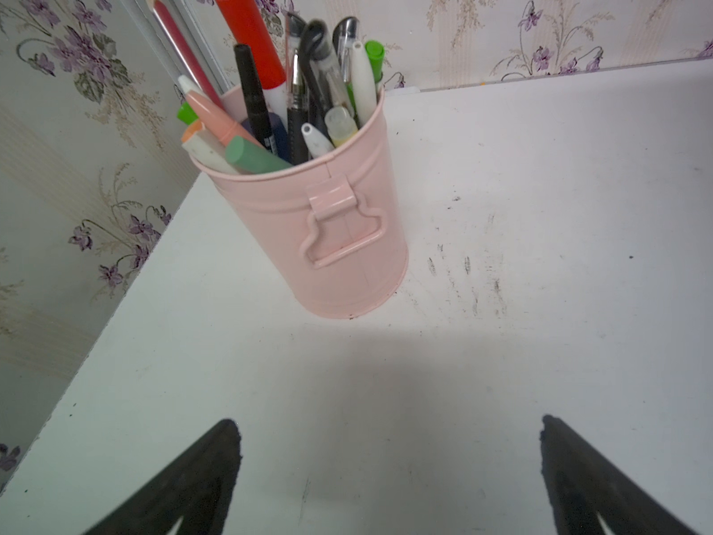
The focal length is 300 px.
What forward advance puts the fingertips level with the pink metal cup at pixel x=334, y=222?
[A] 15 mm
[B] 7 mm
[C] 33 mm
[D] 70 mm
[D] 70 mm
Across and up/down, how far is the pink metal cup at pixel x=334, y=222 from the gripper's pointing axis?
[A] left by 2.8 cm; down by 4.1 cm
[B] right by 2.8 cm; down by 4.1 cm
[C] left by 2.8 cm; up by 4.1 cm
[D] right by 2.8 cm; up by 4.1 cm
[C] left by 2.8 cm; up by 4.1 cm
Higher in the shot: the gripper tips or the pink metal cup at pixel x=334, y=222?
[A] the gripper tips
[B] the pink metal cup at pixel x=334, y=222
[B] the pink metal cup at pixel x=334, y=222
